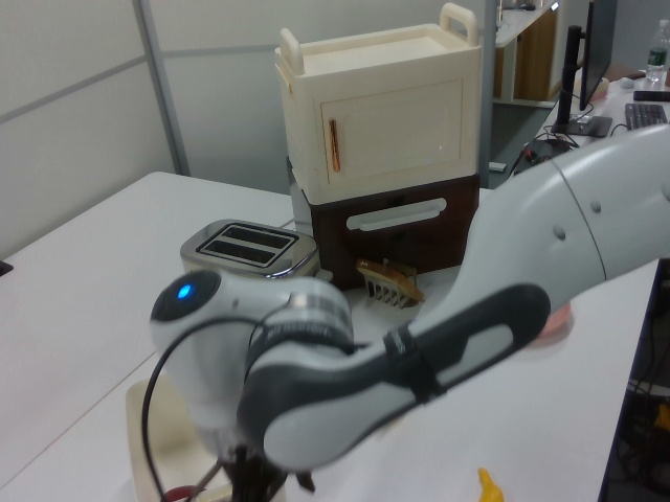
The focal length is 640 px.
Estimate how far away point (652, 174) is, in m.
0.47
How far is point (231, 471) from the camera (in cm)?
64.6
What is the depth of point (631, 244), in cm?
48.1
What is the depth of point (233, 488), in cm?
67.0
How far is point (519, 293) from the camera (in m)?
0.47
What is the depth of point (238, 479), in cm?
65.0
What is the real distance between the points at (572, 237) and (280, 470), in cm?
37.7
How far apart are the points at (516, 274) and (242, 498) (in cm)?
38.5
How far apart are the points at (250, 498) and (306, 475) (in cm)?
9.6
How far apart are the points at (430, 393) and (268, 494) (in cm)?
28.0
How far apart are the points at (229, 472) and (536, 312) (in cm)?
35.8
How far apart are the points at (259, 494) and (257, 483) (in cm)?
3.8
